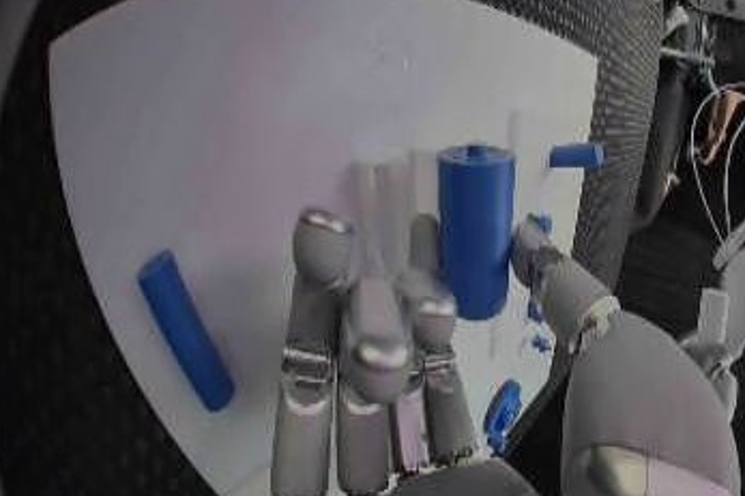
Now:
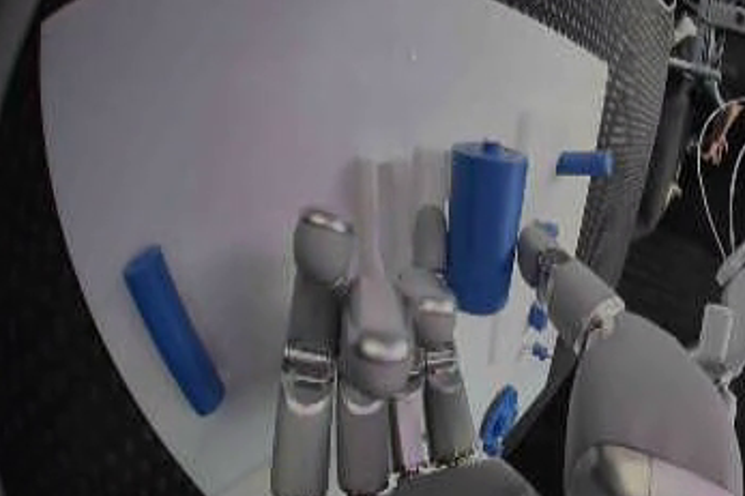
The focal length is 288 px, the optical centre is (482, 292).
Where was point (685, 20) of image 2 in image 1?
[677, 9]
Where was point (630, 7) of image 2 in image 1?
[617, 0]
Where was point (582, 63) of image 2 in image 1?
[572, 58]
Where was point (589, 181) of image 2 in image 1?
[583, 173]
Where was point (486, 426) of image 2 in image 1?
[489, 420]
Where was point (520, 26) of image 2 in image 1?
[508, 27]
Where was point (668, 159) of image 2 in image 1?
[665, 149]
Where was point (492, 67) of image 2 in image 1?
[482, 68]
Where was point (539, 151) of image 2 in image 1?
[531, 147]
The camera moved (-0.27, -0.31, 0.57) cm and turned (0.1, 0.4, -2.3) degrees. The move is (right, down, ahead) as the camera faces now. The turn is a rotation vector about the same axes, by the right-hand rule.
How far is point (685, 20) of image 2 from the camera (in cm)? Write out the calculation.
In image 1: (677, 9)
Lens distortion: too large to triangulate
Depth by eye ≈ 97.5 cm
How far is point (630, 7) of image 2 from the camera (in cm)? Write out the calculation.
In image 1: (617, 0)
Lens distortion: too large to triangulate
Depth by eye ≈ 25.9 cm
